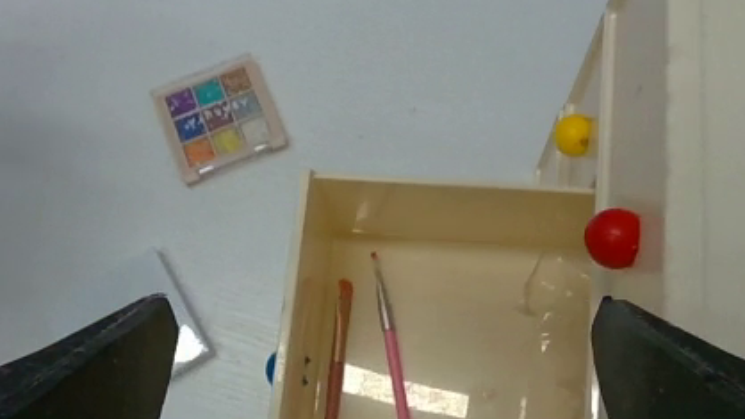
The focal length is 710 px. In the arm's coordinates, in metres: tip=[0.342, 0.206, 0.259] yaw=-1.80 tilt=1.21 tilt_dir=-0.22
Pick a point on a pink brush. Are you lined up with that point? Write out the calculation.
Pink brush: pixel (398, 387)
Spot straight below the gripper: (396, 399)
Gap right in the image ≈ 0.001 m
Gap up in the image ≈ 0.004 m
Image right, in the arm's axes = (cos(yaw), sin(yaw)) = (cos(-1.80), sin(-1.80)) = (-0.227, -0.974)
Image up, in the arm's axes = (-sin(yaw), cos(yaw)) = (0.974, -0.227)
Move = gap right * image right + gap up * image up = 0.001 * (-0.227, -0.974) + 0.004 * (0.974, -0.227) = (0.004, -0.002) m
New position = tip + move = (0.342, 0.206) + (0.004, -0.002) = (0.346, 0.204) m
Length of the move = sqrt(0.004^2 + (-0.002)^2) = 0.004 m
Lined up (within 0.02 m)? 0.004 < 0.02, so yes
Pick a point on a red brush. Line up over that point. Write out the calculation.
Red brush: pixel (332, 405)
Spot straight below the gripper: (396, 399)
Gap right in the image ≈ -0.029 m
Gap up in the image ≈ -0.004 m
Image right, in the arm's axes = (cos(yaw), sin(yaw)) = (cos(-1.80), sin(-1.80)) = (-0.227, -0.974)
Image up, in the arm's axes = (-sin(yaw), cos(yaw)) = (0.974, -0.227)
Move = gap right * image right + gap up * image up = -0.029 * (-0.227, -0.974) + (-0.004) * (0.974, -0.227) = (0.003, 0.029) m
New position = tip + move = (0.342, 0.206) + (0.003, 0.029) = (0.345, 0.235) m
Length of the move = sqrt(0.003^2 + 0.029^2) = 0.029 m
Lined up to begin with (within 0.02 m)? 0.029 >= 0.02, so no
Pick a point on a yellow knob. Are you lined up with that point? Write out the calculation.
Yellow knob: pixel (574, 132)
Spot straight below the gripper: (396, 399)
Gap right in the image ≈ 0.081 m
Gap up in the image ≈ 0.109 m
Image right, in the arm's axes = (cos(yaw), sin(yaw)) = (cos(-1.80), sin(-1.80)) = (-0.227, -0.974)
Image up, in the arm's axes = (-sin(yaw), cos(yaw)) = (0.974, -0.227)
Move = gap right * image right + gap up * image up = 0.081 * (-0.227, -0.974) + 0.109 * (0.974, -0.227) = (0.088, -0.104) m
New position = tip + move = (0.342, 0.206) + (0.088, -0.104) = (0.430, 0.102) m
Length of the move = sqrt(0.088^2 + (-0.104)^2) = 0.136 m
Lined up (within 0.02 m)? 0.136 >= 0.02, so no
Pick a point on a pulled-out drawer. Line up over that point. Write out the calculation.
Pulled-out drawer: pixel (282, 378)
Spot straight below the gripper: (396, 399)
Gap right in the image ≈ -0.039 m
Gap up in the image ≈ 0.000 m
Image right, in the arm's axes = (cos(yaw), sin(yaw)) = (cos(-1.80), sin(-1.80)) = (-0.227, -0.974)
Image up, in the arm's axes = (-sin(yaw), cos(yaw)) = (0.974, -0.227)
Move = gap right * image right + gap up * image up = -0.039 * (-0.227, -0.974) + 0.000 * (0.974, -0.227) = (0.009, 0.038) m
New position = tip + move = (0.342, 0.206) + (0.009, 0.038) = (0.351, 0.244) m
Length of the move = sqrt(0.009^2 + 0.038^2) = 0.039 m
Lined up to begin with (within 0.02 m)? 0.039 >= 0.02, so no
